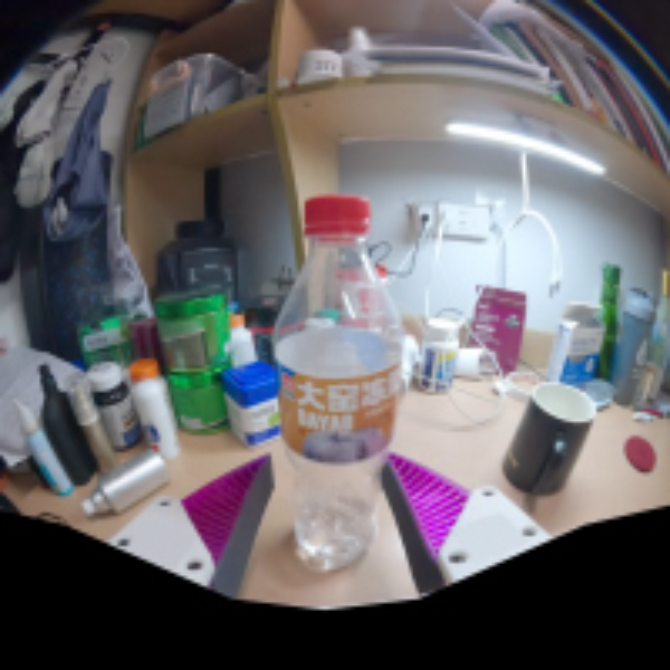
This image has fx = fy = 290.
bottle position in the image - (336, 380)
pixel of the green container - (195, 333)
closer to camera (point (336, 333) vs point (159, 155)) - point (336, 333)
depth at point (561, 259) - 56.1 centimeters
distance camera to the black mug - 20.9 centimeters
